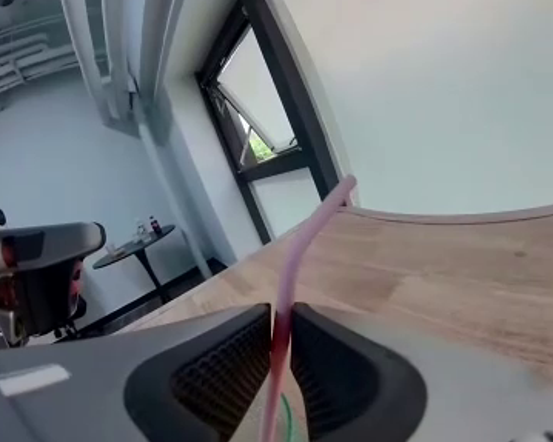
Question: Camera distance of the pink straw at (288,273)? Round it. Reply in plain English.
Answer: The range from the camera to the pink straw at (288,273) is 10 cm.

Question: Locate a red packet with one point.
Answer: This image doesn't seem to have a red packet in it.

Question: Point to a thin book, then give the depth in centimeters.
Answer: I can't tell, because I don't see any thin book.

